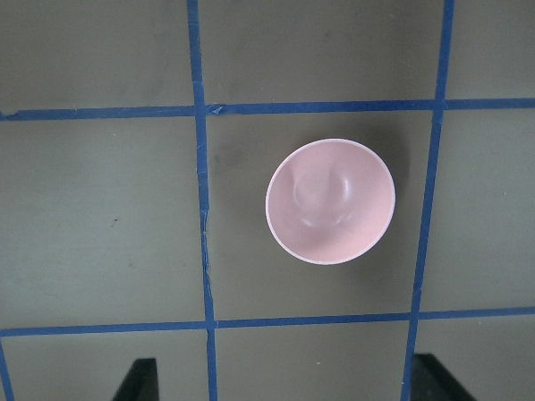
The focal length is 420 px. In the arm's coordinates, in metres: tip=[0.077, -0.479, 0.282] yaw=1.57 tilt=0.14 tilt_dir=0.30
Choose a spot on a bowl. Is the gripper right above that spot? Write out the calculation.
Bowl: pixel (331, 196)
Going straight down, the gripper lands at: (252, 209)
Error right in the image ≈ 0.082 m
Error up in the image ≈ 0.012 m
Image right, in the arm's axes = (cos(yaw), sin(yaw)) = (cos(1.57), sin(1.57)) = (0.001, 1.000)
Image up, in the arm's axes = (-sin(yaw), cos(yaw)) = (-1.000, 0.001)
Move = error right × image right + error up × image up = 0.082 × (0.001, 1.000) + 0.012 × (-1.000, 0.001) = (-0.012, 0.082) m
New position = tip + move = (0.077, -0.479) + (-0.012, 0.082) = (0.065, -0.397) m
Distance to move = √((-0.012)² + 0.082²) = 0.083 m
Lined up (within 0.02 m)? 0.083 ≥ 0.02, so no
